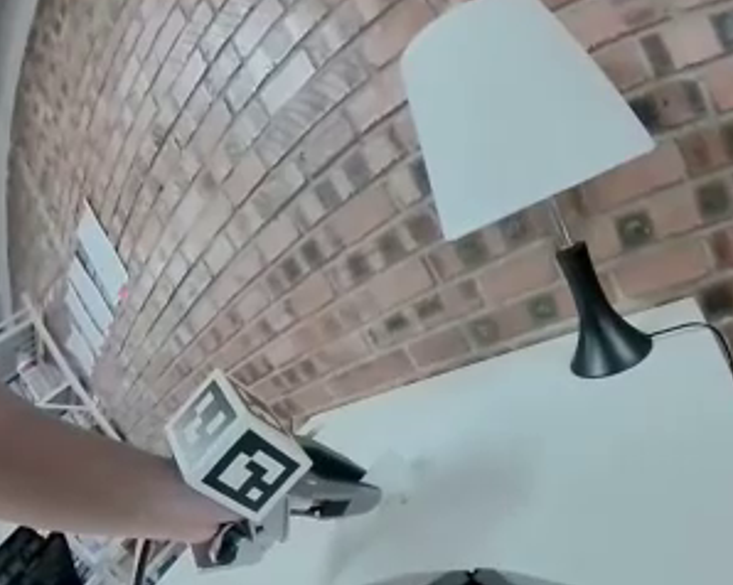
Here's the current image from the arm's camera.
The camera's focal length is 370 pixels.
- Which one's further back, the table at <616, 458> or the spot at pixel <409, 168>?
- The spot at pixel <409, 168>.
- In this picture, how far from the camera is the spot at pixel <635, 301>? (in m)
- Approximately 0.404 meters.
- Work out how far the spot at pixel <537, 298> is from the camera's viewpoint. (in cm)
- Approximately 48.5 centimeters.
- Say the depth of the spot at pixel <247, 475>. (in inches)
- Approximately 9.5 inches.
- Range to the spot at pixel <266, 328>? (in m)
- Approximately 0.839 meters.
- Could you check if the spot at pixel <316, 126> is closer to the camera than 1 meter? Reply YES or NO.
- YES.
